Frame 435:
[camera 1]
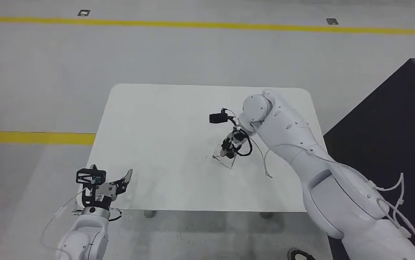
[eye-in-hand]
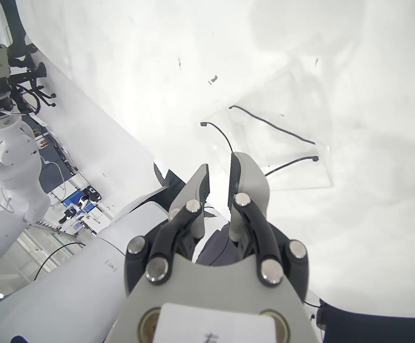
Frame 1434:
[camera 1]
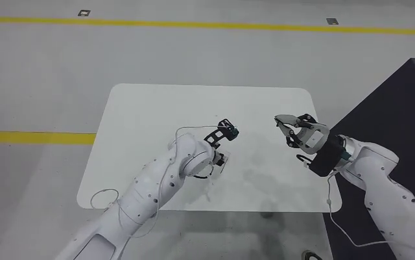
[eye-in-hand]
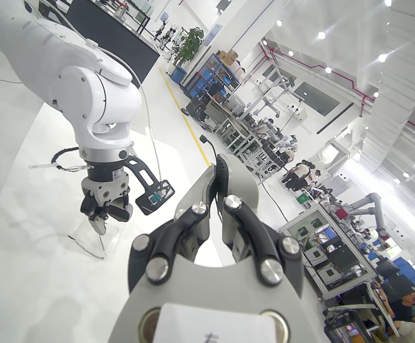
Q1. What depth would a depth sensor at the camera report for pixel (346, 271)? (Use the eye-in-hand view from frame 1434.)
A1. Around 221.5 centimeters.

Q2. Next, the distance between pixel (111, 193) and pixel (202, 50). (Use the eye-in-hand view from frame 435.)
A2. It comes to 435.1 centimeters.

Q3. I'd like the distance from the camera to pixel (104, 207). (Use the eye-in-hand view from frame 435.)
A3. 447.9 centimeters from the camera.

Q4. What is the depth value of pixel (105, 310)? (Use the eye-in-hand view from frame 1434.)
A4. About 26.7 centimeters from the camera.

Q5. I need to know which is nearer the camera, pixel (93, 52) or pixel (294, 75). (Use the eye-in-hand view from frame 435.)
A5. Pixel (294, 75), by the look of it.

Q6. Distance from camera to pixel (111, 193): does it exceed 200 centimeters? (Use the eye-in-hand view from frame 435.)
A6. yes

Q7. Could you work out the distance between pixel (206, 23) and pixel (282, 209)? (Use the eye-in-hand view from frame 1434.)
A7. Roughly 671.3 centimeters in a straight line.

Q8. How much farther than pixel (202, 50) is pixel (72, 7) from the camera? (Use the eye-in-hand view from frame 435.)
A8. Close to 4.3 centimeters.

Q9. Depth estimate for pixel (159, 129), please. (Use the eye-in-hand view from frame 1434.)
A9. The camera is 259.8 centimeters from pixel (159, 129).

